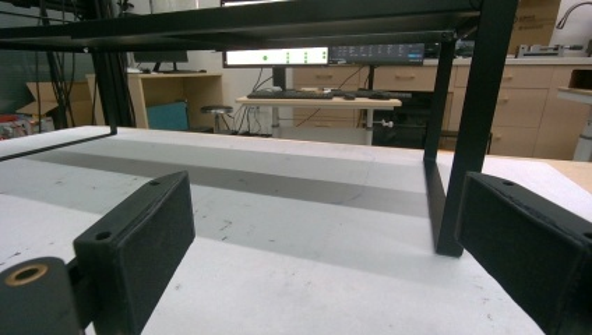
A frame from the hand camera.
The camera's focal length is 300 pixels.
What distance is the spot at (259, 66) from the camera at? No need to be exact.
1.76 metres
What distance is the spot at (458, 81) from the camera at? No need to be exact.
2.07 metres
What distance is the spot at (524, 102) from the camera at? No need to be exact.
1.91 metres
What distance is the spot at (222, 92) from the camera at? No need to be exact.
3.28 metres
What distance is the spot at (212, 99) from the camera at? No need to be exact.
3.35 metres
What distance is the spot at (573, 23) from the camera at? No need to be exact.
2.34 metres
